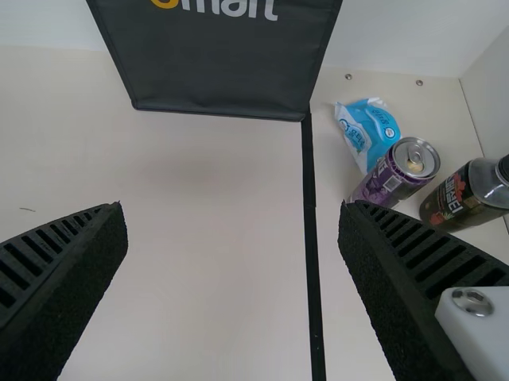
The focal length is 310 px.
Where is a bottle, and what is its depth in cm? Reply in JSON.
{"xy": [479, 189], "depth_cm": 36.4}
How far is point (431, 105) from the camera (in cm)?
57.3
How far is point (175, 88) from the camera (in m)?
0.477
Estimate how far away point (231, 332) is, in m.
0.388
